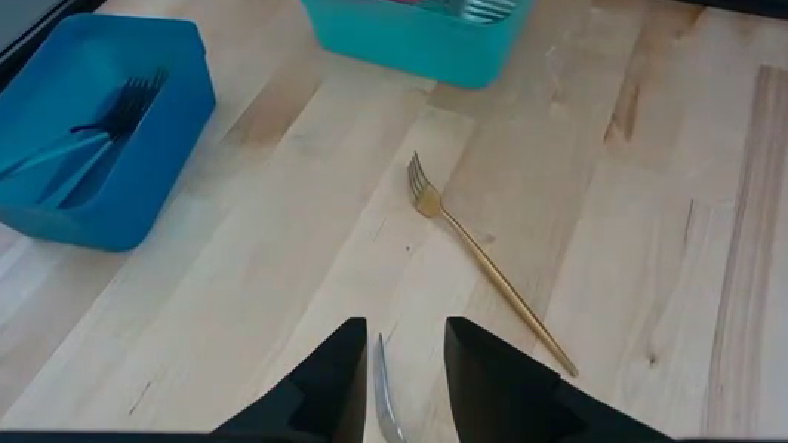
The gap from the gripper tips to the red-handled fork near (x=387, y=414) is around 19 cm.
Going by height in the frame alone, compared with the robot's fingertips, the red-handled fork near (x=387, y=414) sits lower.
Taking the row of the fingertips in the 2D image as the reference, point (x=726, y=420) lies below it.
